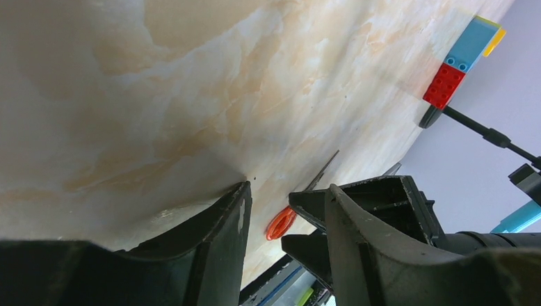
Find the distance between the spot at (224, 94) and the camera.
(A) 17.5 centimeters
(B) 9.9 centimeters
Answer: (B) 9.9 centimeters
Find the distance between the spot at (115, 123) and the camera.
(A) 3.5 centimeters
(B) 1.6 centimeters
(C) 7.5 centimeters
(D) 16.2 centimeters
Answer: (C) 7.5 centimeters
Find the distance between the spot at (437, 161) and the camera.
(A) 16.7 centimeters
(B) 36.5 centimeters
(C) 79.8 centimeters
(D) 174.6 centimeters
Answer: (C) 79.8 centimeters
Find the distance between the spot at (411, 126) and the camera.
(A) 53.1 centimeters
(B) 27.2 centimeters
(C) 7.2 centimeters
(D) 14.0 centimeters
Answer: (A) 53.1 centimeters
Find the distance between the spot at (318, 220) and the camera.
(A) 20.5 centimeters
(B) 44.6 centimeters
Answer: (A) 20.5 centimeters
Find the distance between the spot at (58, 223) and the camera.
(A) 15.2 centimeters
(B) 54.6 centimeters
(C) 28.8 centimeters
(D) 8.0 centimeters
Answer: (D) 8.0 centimeters
